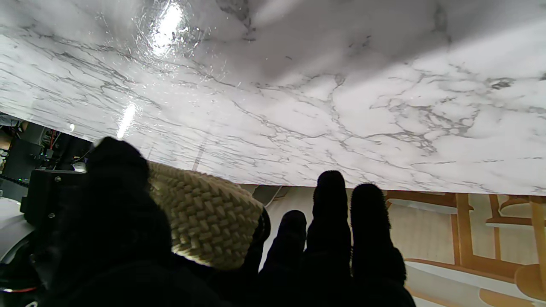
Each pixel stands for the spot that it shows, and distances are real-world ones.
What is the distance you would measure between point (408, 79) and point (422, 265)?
42.1 centimetres

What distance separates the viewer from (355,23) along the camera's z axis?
13.0cm

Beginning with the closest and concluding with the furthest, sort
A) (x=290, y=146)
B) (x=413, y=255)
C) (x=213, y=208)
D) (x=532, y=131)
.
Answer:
(x=213, y=208) < (x=532, y=131) < (x=290, y=146) < (x=413, y=255)

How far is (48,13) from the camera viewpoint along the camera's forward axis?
18.3 centimetres

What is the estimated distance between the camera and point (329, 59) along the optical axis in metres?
0.162

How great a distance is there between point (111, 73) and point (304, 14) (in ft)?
0.761

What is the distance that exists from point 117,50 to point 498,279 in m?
0.606

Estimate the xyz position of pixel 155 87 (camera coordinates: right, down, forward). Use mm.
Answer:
(-130, -87, 268)

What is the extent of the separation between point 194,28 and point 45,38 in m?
0.173

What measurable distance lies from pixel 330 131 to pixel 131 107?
0.295 metres

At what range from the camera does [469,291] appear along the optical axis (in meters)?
0.381

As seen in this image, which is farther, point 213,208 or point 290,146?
point 290,146

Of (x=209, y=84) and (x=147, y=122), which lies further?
(x=147, y=122)

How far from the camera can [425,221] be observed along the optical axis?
465 mm

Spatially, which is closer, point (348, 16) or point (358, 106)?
point (348, 16)

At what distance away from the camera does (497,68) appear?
0.444 ft

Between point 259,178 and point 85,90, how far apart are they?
44.6cm

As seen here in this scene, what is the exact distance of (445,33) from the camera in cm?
12.2

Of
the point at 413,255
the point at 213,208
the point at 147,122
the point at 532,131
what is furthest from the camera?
the point at 413,255

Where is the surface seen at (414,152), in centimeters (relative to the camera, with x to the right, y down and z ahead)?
(17.1, -1.2, 27.1)

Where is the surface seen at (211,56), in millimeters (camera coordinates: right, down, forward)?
(-46, -87, 189)

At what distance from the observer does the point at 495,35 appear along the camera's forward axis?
4.59 inches

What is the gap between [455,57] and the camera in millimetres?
135
